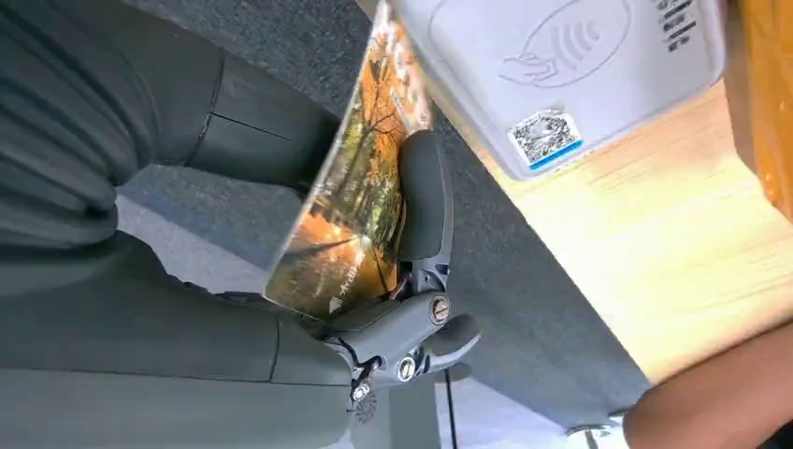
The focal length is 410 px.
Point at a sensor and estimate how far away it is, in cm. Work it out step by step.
Position in the image: (561, 65)
Opposite edges: (433, 89), (702, 89)
Size in pixels = 702 − 433 = 269 px
Real size ≈ 9.6 cm
Depth = focal length × real size / size in pixels = 410 × 9.6 / 269 = 14.6 cm
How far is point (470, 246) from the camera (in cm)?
147.9
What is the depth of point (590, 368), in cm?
244.5
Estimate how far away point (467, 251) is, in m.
1.50
